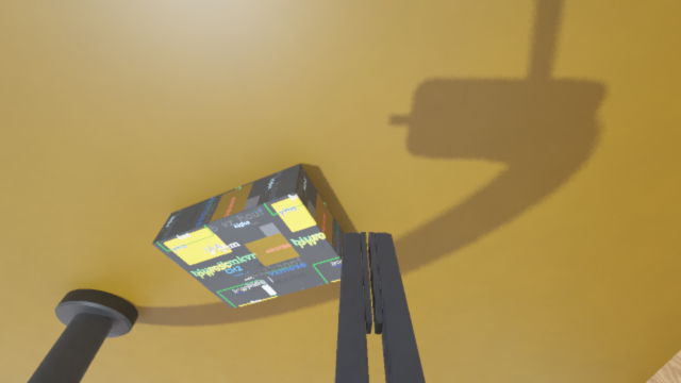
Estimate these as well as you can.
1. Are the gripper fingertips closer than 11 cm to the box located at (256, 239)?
no
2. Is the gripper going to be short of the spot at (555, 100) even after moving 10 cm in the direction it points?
yes
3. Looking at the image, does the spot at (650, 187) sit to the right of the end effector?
yes
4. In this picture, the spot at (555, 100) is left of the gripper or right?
The spot at (555, 100)? right.
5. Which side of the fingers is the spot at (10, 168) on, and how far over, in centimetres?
Close to 30.3 cm to the left.
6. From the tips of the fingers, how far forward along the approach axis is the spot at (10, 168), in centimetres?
About 13.4 cm.
